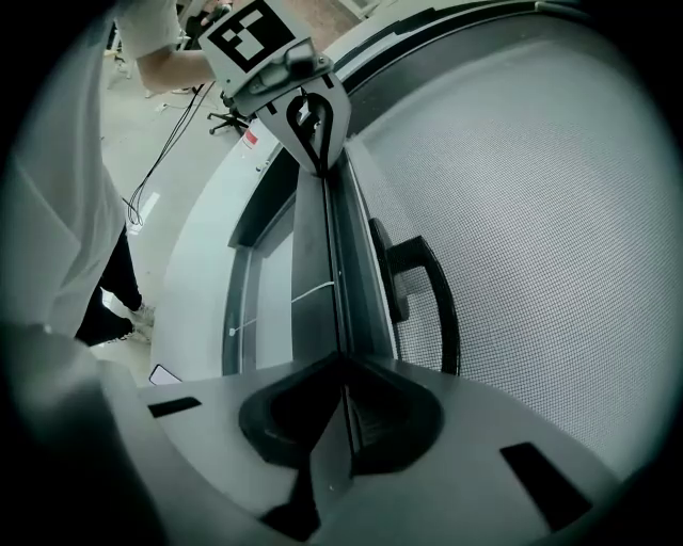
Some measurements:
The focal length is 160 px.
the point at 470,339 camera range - 12.7 centimetres
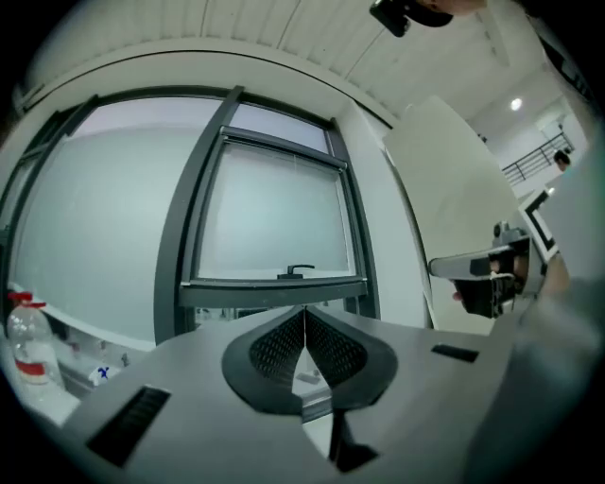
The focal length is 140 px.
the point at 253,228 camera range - 63.4 centimetres
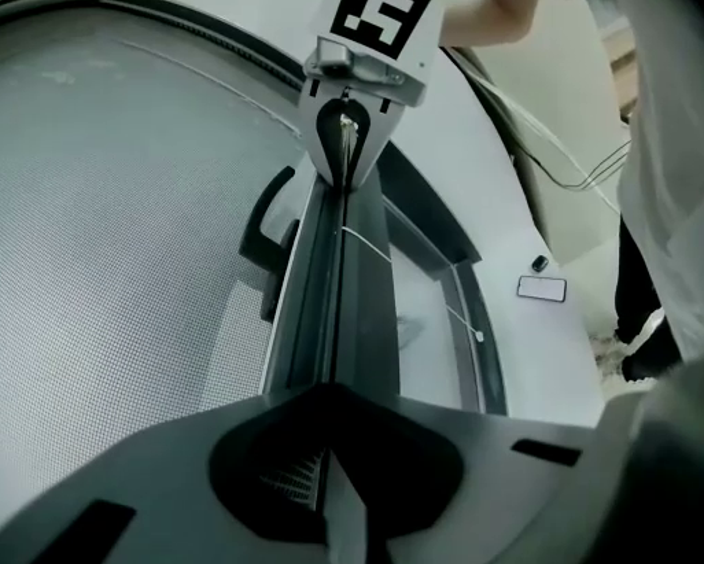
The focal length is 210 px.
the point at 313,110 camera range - 15.9 centimetres
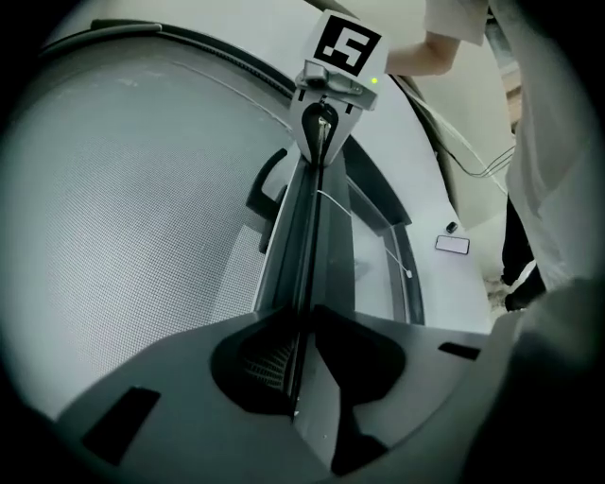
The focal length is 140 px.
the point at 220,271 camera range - 14.7 centimetres
